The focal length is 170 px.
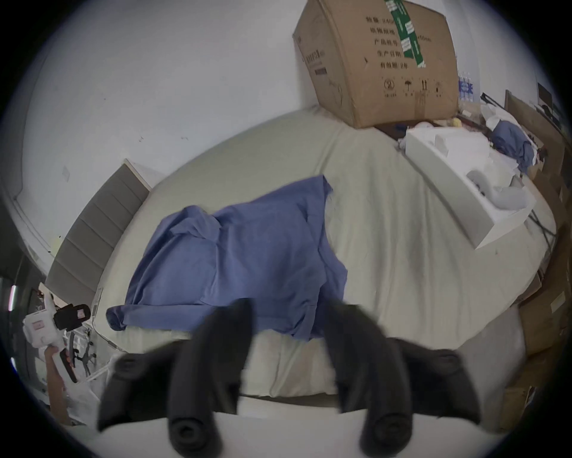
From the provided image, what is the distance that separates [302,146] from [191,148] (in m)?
0.963

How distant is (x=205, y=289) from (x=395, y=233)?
1.078ft

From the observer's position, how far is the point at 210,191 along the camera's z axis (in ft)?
1.720

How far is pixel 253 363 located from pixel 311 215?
0.244 meters

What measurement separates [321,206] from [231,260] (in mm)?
182

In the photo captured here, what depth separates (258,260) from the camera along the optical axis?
262mm

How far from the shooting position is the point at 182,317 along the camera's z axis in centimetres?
24.2

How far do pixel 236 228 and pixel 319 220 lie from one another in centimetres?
16.0

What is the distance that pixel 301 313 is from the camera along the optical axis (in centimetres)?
18.9

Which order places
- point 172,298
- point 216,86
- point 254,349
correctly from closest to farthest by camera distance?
1. point 254,349
2. point 172,298
3. point 216,86

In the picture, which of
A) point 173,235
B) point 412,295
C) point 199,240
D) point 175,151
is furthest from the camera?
point 175,151

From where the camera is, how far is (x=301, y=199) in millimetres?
315

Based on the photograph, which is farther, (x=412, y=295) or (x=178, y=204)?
(x=178, y=204)

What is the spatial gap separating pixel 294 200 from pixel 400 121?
1.702 ft

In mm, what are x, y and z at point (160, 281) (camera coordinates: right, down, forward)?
(-306, 128, 327)

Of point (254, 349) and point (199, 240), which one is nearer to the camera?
point (254, 349)

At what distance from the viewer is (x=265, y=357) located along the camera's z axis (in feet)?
0.582

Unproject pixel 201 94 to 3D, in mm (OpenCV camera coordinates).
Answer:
(-528, -850, 757)

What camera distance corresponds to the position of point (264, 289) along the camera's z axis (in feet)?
0.748

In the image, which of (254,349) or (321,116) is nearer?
(254,349)

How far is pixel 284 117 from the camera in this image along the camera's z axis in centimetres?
86.2

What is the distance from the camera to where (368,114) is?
1.432 feet

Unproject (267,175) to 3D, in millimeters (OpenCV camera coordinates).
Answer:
(-50, -148, 449)
